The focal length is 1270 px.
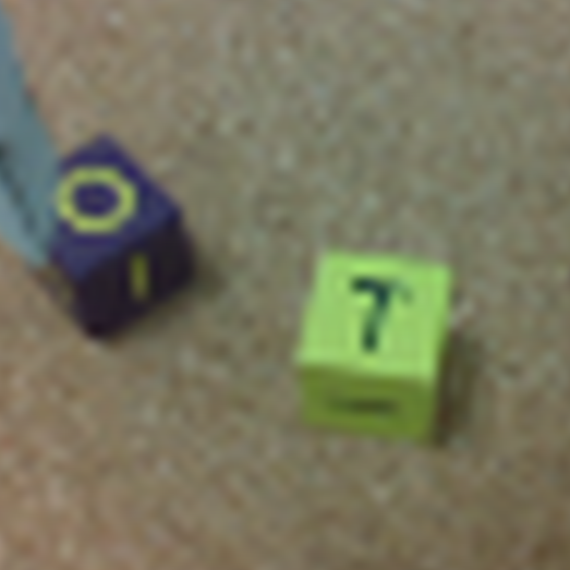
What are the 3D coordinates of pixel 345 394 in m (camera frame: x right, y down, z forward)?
(0.015, 0.027, 0.314)

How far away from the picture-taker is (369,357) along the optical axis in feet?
0.996

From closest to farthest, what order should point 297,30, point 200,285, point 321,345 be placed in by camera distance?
point 321,345 < point 200,285 < point 297,30

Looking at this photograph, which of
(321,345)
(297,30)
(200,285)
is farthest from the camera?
(297,30)

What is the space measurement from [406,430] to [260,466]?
0.038m

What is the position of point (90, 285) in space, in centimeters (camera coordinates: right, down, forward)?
(-4.9, 0.0, 32.6)

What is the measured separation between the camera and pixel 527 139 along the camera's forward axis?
38.1cm

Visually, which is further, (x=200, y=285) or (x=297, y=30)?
(x=297, y=30)

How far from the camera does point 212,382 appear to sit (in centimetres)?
34.0

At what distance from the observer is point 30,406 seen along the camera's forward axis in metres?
0.337

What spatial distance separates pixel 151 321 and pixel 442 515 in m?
0.095

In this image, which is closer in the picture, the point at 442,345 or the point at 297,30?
the point at 442,345

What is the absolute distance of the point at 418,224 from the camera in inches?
14.40

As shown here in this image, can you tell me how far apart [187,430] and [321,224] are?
0.073 m

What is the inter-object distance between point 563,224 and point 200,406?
0.117 m

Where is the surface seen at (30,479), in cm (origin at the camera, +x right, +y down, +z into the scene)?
(-6.3, 4.8, 32.6)

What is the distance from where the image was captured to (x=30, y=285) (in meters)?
0.357

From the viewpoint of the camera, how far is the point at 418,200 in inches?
14.57

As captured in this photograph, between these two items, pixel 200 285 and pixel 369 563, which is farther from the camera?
pixel 200 285

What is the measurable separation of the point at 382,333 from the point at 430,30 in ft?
0.452

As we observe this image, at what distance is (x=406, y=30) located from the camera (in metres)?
0.406

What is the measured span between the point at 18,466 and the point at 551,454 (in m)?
0.134

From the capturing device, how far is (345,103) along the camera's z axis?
0.390 m
